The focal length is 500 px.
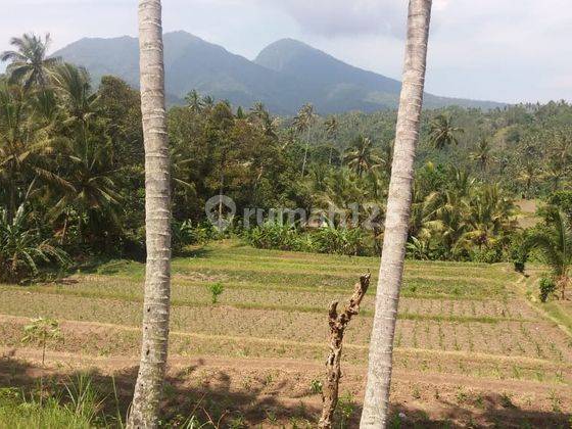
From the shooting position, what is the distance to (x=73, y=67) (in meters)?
22.4

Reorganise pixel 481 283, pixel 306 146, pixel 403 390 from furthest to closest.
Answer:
pixel 306 146, pixel 481 283, pixel 403 390

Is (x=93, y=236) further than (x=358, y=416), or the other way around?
(x=93, y=236)

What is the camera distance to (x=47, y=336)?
804cm

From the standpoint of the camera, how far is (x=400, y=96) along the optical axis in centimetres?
379

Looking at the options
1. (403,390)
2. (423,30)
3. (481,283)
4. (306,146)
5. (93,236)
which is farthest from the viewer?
(306,146)

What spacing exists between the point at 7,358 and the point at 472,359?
857 centimetres

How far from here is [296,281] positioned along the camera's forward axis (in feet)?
58.8

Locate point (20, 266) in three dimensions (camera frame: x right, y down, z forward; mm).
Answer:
(-8414, 1639, 16123)

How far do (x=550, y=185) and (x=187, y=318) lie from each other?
58601 millimetres

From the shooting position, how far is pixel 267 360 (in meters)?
9.04

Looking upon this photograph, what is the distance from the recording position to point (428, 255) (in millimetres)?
25907

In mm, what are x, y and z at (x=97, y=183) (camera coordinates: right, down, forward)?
(-7276, -1204, 19517)

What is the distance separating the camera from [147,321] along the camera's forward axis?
3.98 m

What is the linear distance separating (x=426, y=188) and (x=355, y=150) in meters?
15.4

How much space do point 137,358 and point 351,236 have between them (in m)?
18.5

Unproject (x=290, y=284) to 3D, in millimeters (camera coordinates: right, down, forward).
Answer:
(166, 2446, 17426)

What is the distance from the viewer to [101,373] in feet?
26.4

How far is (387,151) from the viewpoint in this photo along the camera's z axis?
40062 millimetres

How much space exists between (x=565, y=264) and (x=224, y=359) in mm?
10969

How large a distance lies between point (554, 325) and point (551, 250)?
8.97 feet

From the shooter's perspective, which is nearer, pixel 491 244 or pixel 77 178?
pixel 77 178

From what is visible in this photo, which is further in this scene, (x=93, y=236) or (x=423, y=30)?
(x=93, y=236)
